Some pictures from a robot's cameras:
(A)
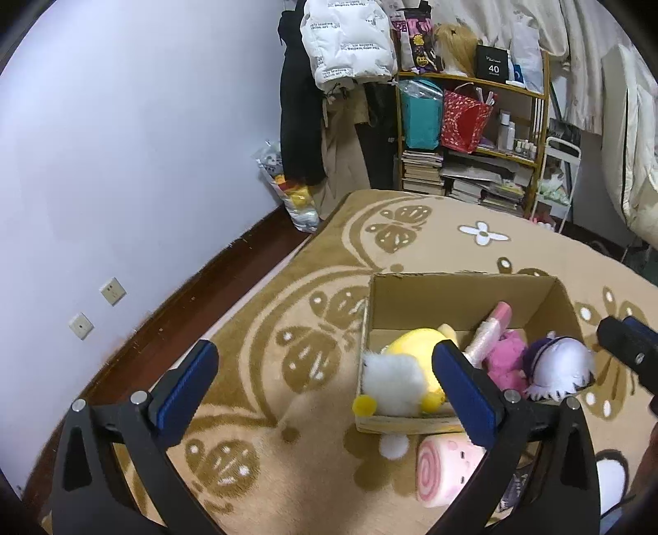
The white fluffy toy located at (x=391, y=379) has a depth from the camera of 17.0 centimetres.
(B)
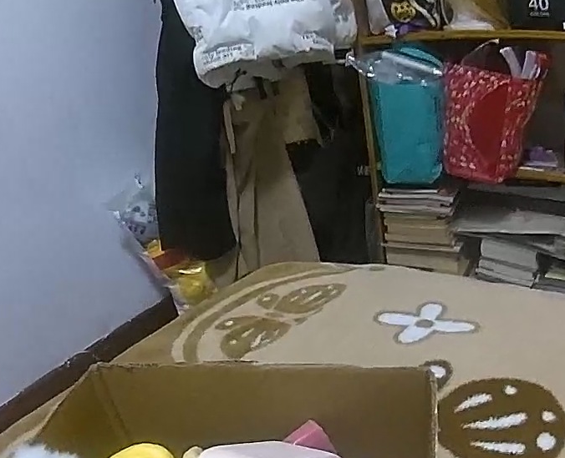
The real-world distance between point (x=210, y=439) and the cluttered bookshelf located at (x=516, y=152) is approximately 95.1 centimetres.
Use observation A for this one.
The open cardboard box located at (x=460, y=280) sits 24.1 centimetres from the camera.
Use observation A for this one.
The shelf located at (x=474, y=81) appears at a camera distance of 68.6 centimetres.
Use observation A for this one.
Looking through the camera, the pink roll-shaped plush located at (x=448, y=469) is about 14.9 centimetres away.
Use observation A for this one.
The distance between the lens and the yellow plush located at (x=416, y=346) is 22.3 centimetres.
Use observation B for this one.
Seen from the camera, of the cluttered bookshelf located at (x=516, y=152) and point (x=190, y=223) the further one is point (x=190, y=223).
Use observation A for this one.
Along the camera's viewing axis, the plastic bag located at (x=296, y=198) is 119.3 centimetres out.
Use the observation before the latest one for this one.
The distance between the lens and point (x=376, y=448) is 22.0 centimetres.
